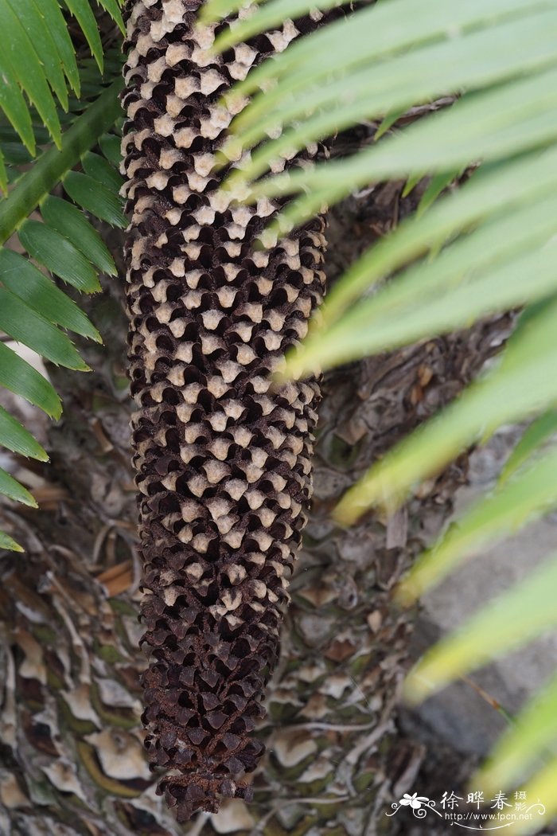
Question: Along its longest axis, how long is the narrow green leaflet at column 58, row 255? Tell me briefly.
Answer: The maximum extent of the narrow green leaflet at column 58, row 255 is roughly 53 mm.

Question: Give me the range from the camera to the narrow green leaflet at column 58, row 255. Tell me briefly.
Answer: The narrow green leaflet at column 58, row 255 is at a depth of 661 mm.

